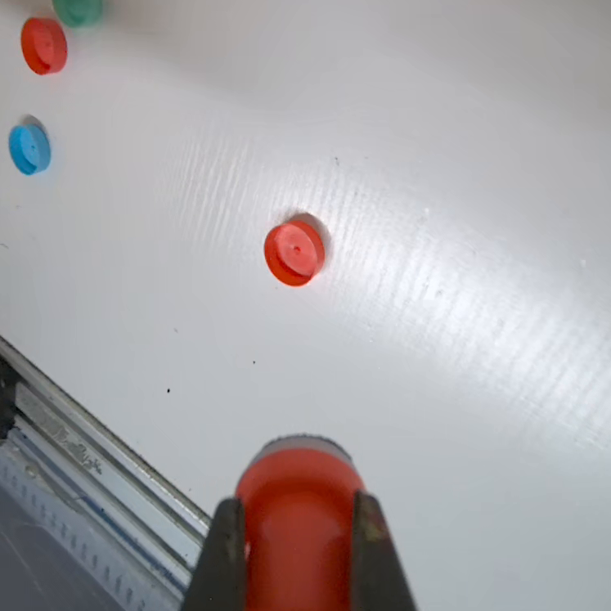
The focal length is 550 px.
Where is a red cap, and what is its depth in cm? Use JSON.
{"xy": [293, 249], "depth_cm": 23.3}
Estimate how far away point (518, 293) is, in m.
0.196
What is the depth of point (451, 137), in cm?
19.2
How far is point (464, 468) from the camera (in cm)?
22.6
